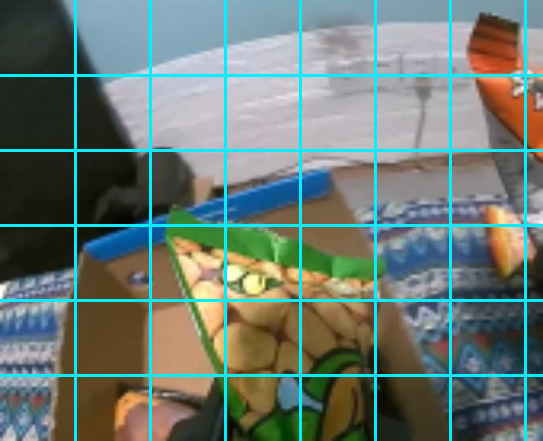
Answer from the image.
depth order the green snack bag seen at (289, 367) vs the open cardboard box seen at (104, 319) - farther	the open cardboard box
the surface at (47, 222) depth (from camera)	58.3cm
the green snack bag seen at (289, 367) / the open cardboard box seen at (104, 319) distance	26.2cm
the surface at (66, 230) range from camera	63.3cm
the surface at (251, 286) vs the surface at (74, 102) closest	the surface at (251, 286)
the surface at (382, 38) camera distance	74.4cm
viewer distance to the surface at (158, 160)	88.1cm
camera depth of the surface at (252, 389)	8.6cm
